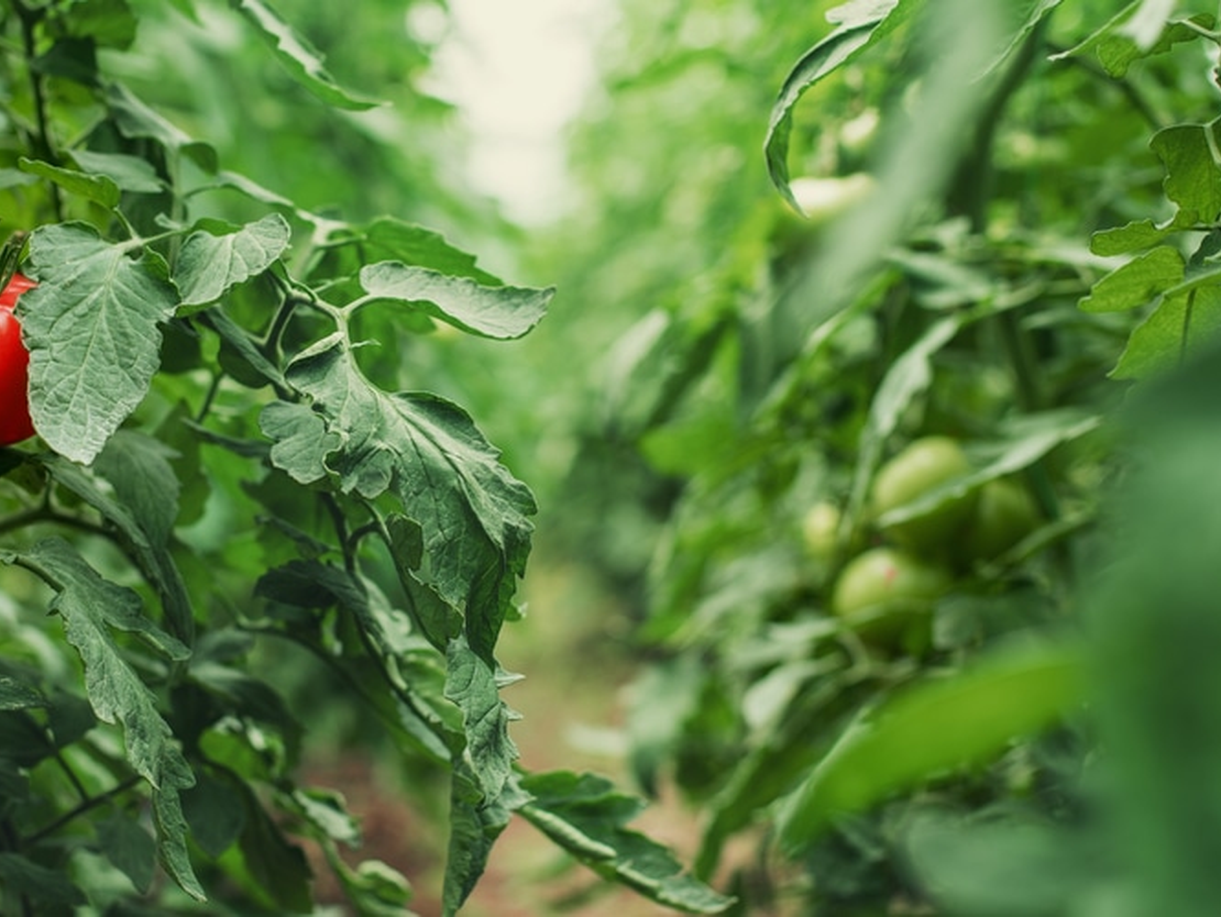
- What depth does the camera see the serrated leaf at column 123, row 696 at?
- 573 millimeters from the camera.
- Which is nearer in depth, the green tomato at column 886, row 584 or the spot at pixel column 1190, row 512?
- The spot at pixel column 1190, row 512 is nearer.
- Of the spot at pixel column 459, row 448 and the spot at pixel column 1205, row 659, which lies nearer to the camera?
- The spot at pixel column 1205, row 659 is closest.
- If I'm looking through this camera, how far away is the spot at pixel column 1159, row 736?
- Somewhere near 323 millimeters.
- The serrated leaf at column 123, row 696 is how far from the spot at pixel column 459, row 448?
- Approximately 145 millimeters.
